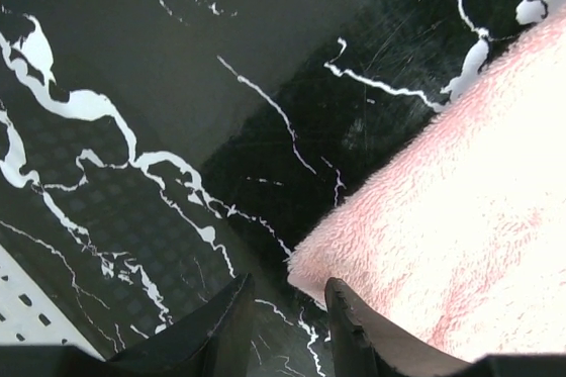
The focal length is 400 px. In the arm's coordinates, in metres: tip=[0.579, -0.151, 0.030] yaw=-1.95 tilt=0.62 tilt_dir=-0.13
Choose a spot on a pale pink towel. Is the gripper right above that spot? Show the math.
Pale pink towel: pixel (479, 240)
Spot straight below the gripper: (295, 277)
Gap right in the image ≈ 0.066 m
Gap up in the image ≈ 0.022 m
Image right, in the arm's axes = (cos(yaw), sin(yaw)) = (cos(-1.95), sin(-1.95)) = (-0.370, -0.929)
Image up, in the arm's axes = (-sin(yaw), cos(yaw)) = (0.929, -0.370)
Move = gap right · image right + gap up · image up = 0.066 · (-0.370, -0.929) + 0.022 · (0.929, -0.370) = (-0.004, -0.069) m
Goal = tip + move = (0.579, -0.151) + (-0.004, -0.069) = (0.575, -0.220) m
Distance to move = √((-0.004)² + (-0.069)²) = 0.069 m
Lined up (within 0.02 m)? 0.069 ≥ 0.02, so no
